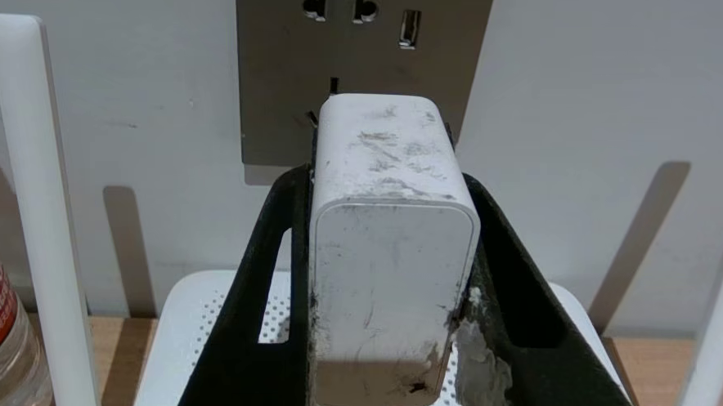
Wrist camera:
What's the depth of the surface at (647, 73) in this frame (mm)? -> Close to 211 mm.
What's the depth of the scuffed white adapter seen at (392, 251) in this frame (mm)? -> Close to 98 mm.
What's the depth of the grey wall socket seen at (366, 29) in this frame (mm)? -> Close to 185 mm.
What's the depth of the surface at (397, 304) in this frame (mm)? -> Close to 105 mm.
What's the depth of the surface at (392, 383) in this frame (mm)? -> Close to 117 mm.
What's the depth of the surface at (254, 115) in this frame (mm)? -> Close to 203 mm.
